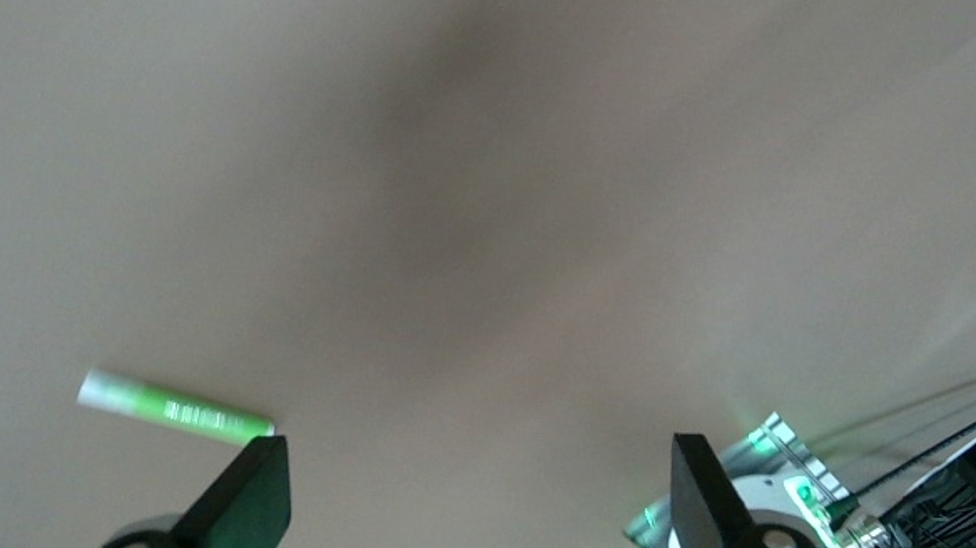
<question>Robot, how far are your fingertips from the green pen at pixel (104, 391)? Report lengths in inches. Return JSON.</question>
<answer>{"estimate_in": 16}</answer>
